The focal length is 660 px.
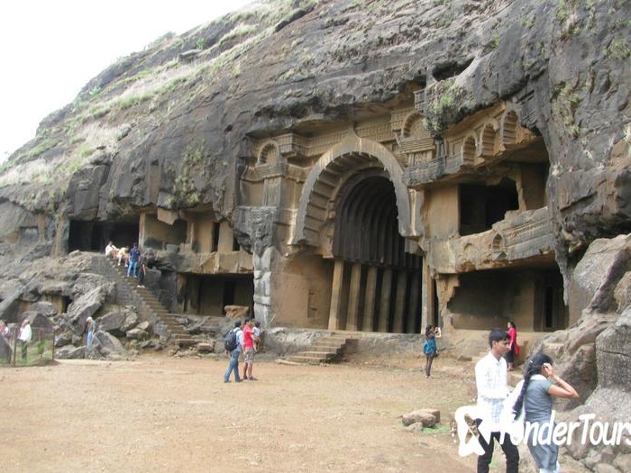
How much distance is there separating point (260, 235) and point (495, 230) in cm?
936

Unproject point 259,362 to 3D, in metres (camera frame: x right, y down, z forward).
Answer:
(-1.73, 3.89, 20.47)

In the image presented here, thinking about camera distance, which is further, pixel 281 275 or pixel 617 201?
pixel 281 275

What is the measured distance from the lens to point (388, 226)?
26005 mm

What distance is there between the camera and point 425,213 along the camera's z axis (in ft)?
66.1

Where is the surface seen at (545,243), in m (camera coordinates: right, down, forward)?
(5.28, 0.17, 15.18)

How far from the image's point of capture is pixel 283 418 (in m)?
9.38

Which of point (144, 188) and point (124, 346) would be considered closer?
point (124, 346)

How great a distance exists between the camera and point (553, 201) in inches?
518

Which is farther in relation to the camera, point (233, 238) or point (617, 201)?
point (233, 238)

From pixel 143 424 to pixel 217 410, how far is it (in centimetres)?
151

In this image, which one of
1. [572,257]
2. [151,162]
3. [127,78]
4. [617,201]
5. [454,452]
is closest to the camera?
[454,452]

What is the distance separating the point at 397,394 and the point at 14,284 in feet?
73.6

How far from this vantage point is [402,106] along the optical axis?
2087cm

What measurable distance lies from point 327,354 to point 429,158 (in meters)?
6.65

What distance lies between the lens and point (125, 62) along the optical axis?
1984 inches

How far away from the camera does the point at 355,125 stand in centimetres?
2286

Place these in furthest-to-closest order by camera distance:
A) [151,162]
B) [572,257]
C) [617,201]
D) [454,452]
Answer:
[151,162], [572,257], [617,201], [454,452]

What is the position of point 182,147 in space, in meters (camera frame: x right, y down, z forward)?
(-5.26, -3.53, 26.33)

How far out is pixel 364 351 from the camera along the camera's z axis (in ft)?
66.0

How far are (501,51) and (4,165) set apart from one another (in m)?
34.8

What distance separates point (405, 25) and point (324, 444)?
16.5m

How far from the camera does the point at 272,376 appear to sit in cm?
1587
